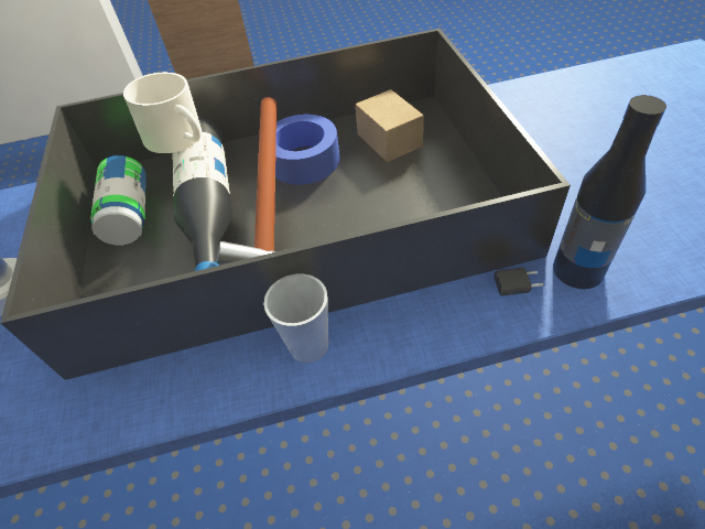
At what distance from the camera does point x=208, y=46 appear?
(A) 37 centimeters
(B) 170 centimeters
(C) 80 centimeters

(B)

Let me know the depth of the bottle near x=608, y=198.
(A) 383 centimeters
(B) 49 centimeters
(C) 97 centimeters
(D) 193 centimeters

(B)

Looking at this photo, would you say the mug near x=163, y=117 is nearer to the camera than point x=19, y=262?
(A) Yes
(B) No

(B)

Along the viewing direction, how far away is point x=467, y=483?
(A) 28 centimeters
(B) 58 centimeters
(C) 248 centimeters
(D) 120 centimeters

(D)

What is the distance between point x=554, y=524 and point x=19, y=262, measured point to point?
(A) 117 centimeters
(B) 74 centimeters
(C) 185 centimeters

(A)

